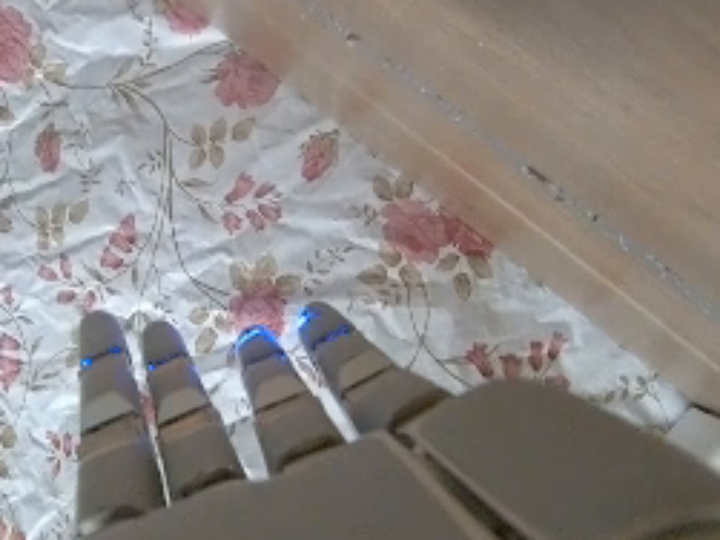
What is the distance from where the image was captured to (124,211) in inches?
23.82

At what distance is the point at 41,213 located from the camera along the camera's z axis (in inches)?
24.05

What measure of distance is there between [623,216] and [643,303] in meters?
0.12

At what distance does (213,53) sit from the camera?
2.045 feet

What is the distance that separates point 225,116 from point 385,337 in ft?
0.80

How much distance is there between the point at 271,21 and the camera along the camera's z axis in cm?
44.3

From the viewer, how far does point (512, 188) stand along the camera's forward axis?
403mm

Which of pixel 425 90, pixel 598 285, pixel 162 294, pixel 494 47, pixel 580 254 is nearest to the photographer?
pixel 494 47

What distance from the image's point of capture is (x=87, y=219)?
60.7cm

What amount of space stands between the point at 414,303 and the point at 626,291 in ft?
0.66

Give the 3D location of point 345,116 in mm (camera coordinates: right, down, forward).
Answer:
(-18, -115, 553)

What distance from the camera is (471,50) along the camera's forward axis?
26.9cm

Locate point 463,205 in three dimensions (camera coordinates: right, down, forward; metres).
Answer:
(0.073, -0.045, 0.548)

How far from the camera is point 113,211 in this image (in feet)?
1.99

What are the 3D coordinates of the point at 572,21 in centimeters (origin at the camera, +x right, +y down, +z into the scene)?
(5.5, -6.3, 20.5)

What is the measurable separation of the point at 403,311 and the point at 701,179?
1.215ft

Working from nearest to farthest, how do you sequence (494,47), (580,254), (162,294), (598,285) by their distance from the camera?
(494,47)
(580,254)
(598,285)
(162,294)

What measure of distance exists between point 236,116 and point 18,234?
0.25 metres

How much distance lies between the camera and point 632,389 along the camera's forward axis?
63.2 cm

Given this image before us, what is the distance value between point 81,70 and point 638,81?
1.859 ft

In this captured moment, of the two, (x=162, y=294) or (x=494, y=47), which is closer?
(x=494, y=47)

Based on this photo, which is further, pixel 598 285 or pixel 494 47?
pixel 598 285

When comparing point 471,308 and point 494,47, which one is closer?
point 494,47
